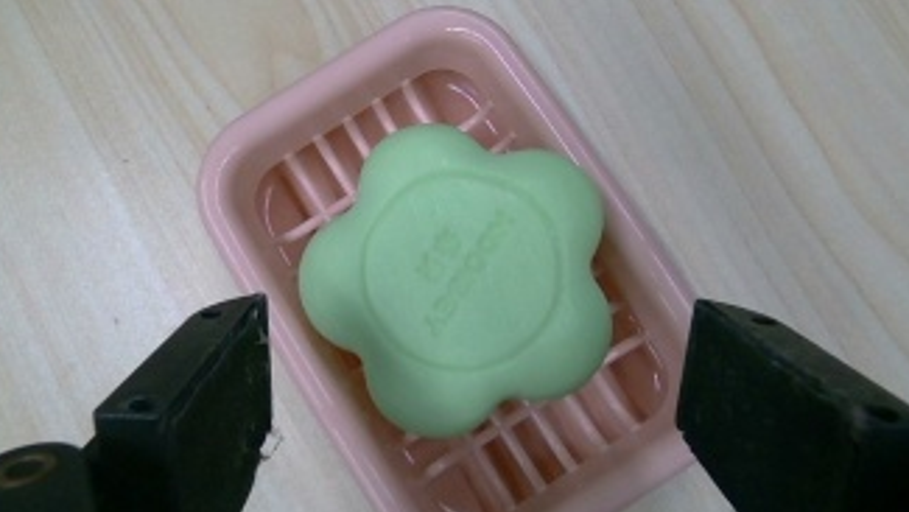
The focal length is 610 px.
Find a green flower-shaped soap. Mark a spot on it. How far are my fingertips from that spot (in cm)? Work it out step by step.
Where the fingertips would meet: at (463, 323), depth ≈ 11.2 cm
Green flower-shaped soap: at (451, 289), depth ≈ 11.8 cm
Forward = object depth - fingertip depth = 11.8 - 11.2 = 0.6 cm
Right of the fingertips ≈ -0.2 cm
Down from the fingertips ≈ -0.6 cm
Distance = √(forward² + right² + down²) = √(0.6² + (-0.2)² + (-0.6)²) = 0.9 cm
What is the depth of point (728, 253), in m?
0.17
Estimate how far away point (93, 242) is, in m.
0.18
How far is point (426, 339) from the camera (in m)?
0.12
